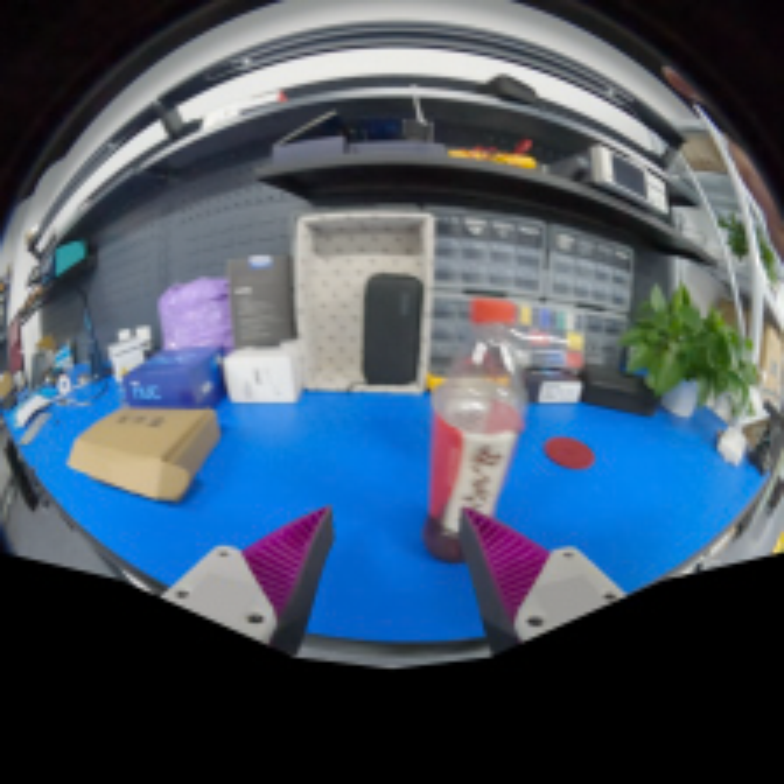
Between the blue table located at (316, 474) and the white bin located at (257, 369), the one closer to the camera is the blue table.
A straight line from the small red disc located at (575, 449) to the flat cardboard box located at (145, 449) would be 61.5 cm long.
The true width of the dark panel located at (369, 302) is 9.8 cm.
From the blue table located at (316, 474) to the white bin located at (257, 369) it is 27.1 cm.
